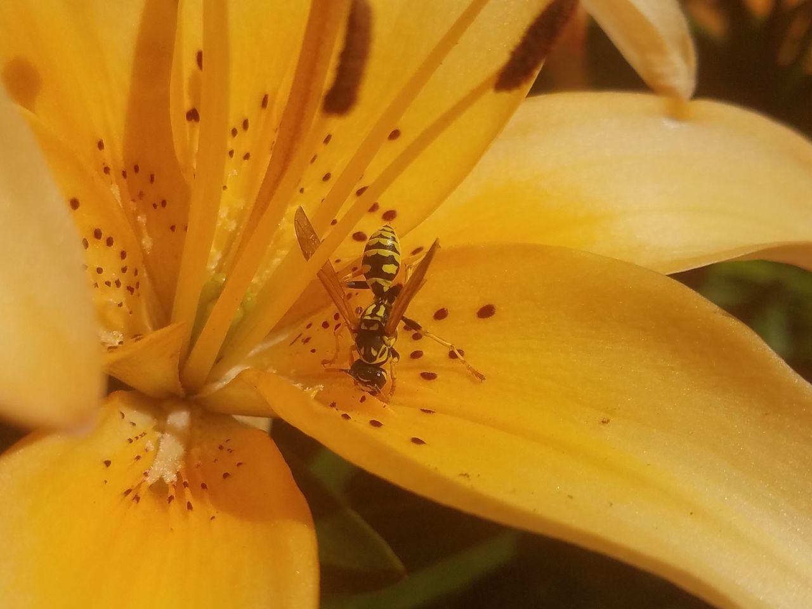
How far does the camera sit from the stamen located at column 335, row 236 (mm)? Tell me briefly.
The z-distance from the camera to the stamen located at column 335, row 236 is 127 millimetres.

